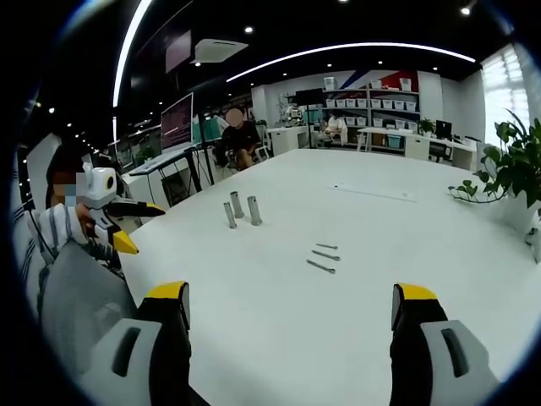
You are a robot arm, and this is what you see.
Operator: Is the camera more than 19 centimetres away from the metal pins at <237, 204>? Answer yes or no.
Robot: yes
Operator: What's the camera depth reading for point <206, 184> in centimetres? Round it.
Robot: 207 centimetres
Operator: Please give distance of point <216, 225> from the metal pins at <237, 204>. In centimetres, please. Round it.
Robot: 8 centimetres
